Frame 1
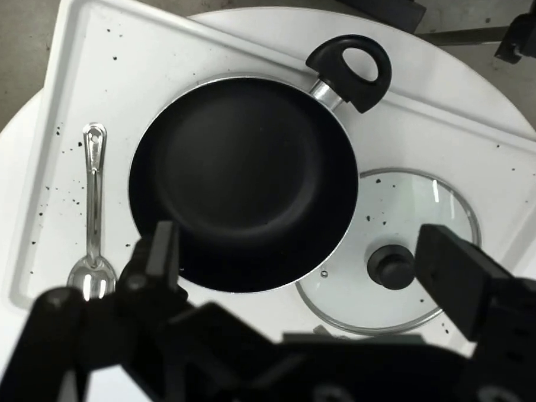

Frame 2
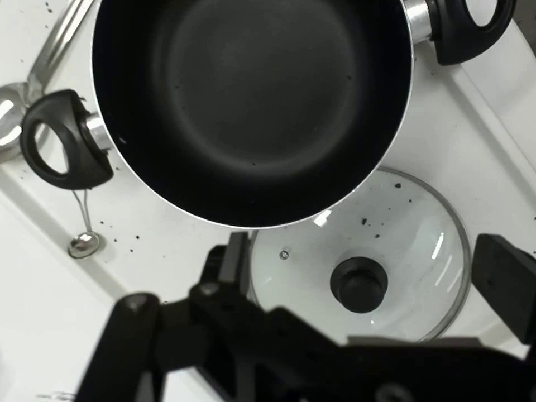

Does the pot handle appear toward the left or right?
Left.
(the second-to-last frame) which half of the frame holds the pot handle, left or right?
Right.
